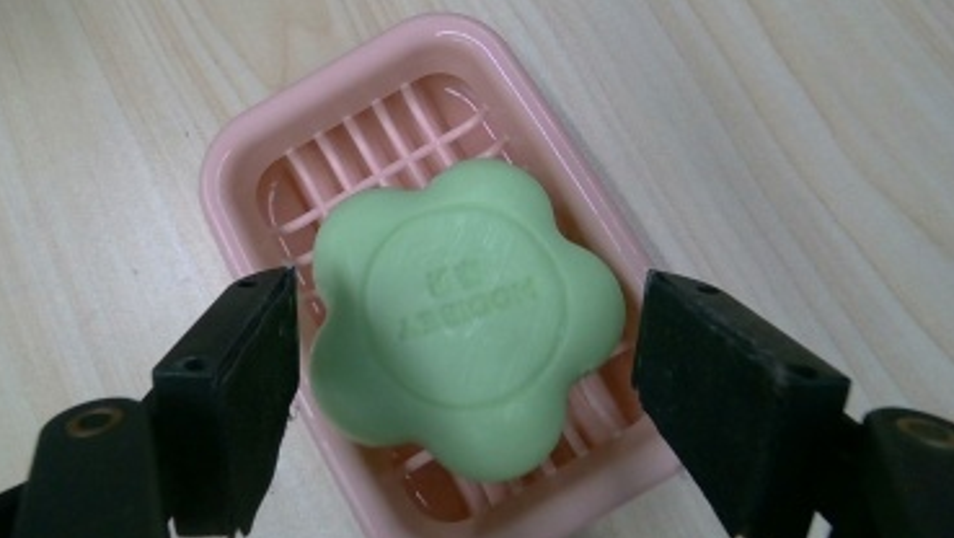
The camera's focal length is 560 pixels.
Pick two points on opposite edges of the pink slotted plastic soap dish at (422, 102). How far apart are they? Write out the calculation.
True size ~ 11.8 cm
Opposite edges: (326, 68), (578, 528)
Apparent size = sqrt((578 - 326)**2 + (528 - 68)**2) = 525 px
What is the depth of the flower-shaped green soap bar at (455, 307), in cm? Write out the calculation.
True size ~ 6.1 cm
Opposite edges: (372, 444), (533, 179)
Apparent size = sqrt((533 - 372)**2 + (444 - 179)**2) = 310 px
Distance = focal length * true size / apparent size = 560 * 6.1 / 310 = 11.0 cm
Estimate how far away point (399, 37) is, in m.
0.135
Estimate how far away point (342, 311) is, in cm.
10.2
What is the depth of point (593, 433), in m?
0.129
